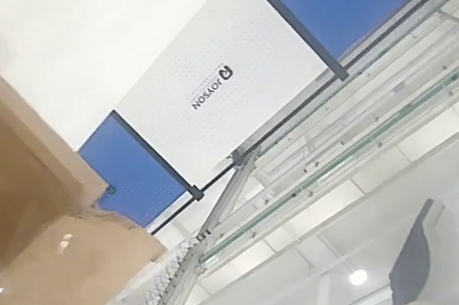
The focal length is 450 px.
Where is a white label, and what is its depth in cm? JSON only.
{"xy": [238, 62], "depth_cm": 308.5}
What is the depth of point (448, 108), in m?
3.992
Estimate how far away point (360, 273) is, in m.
4.790
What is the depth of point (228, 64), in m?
3.113
